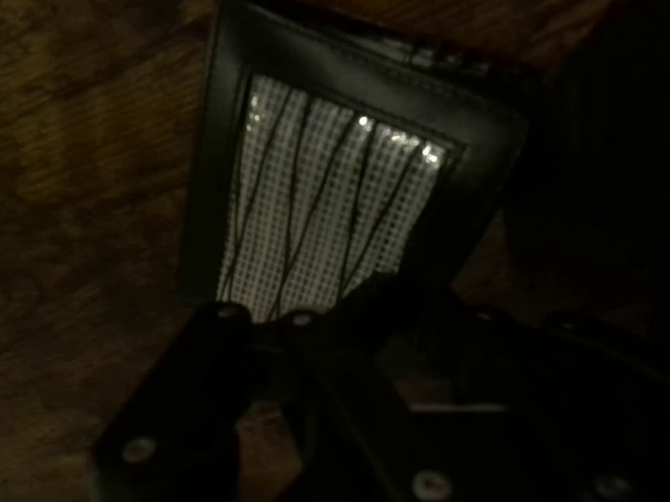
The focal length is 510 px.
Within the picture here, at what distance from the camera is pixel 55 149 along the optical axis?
17.8cm

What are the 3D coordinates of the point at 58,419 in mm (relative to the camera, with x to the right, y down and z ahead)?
(-147, 89, 263)

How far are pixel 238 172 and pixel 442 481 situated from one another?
0.11m

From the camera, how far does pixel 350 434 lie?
8.6cm

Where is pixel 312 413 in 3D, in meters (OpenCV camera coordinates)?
(-0.005, 0.033, 0.103)

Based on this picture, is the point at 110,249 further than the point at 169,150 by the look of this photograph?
Yes

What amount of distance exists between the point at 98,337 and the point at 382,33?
180mm

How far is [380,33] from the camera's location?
5.24 inches

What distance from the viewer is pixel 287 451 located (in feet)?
0.84

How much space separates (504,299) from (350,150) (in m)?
0.09

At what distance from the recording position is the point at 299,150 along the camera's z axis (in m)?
0.15

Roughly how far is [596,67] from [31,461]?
1.096 ft

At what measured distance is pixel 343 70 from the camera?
0.14 meters

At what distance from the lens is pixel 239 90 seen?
0.474 ft

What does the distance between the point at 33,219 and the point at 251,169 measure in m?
0.10

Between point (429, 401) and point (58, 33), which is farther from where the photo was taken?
point (429, 401)

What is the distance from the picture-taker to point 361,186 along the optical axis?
146mm

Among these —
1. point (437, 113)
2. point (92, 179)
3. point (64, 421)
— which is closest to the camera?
point (437, 113)

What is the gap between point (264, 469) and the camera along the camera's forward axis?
267mm

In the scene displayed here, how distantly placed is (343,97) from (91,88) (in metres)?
0.09

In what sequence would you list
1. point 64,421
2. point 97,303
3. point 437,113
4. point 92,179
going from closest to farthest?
point 437,113, point 92,179, point 97,303, point 64,421

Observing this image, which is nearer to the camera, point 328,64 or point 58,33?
point 328,64

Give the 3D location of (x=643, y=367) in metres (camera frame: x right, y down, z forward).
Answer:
(0.064, 0.024, 0.110)
